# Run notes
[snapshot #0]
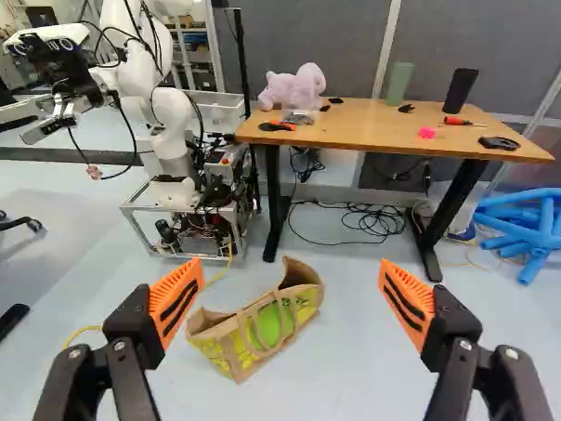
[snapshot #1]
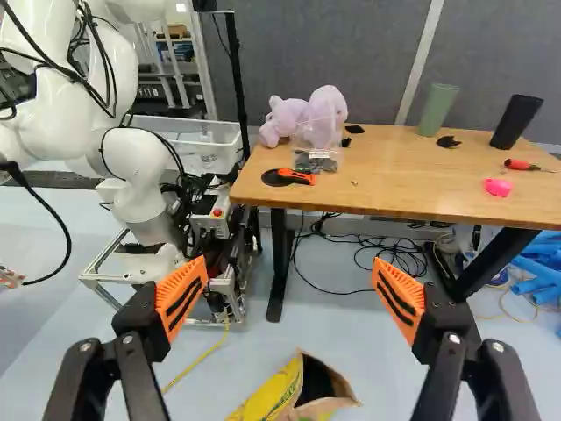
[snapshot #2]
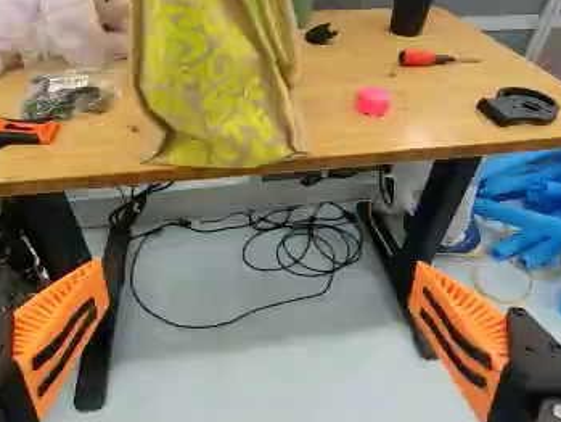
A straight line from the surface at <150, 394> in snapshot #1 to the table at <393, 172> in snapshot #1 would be 0.7 meters long.
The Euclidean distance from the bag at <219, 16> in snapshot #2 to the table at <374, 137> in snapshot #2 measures 0.3 meters.
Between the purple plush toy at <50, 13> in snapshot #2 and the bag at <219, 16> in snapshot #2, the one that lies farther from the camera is the purple plush toy.
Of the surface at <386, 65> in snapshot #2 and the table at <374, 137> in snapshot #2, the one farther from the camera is the surface at <386, 65> in snapshot #2.
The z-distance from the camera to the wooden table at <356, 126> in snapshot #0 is 0.9 meters.
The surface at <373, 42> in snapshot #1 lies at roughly 0.8 meters from the camera.
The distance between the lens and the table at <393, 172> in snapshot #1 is 0.6 meters.
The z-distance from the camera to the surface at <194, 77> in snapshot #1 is 2.3 meters.
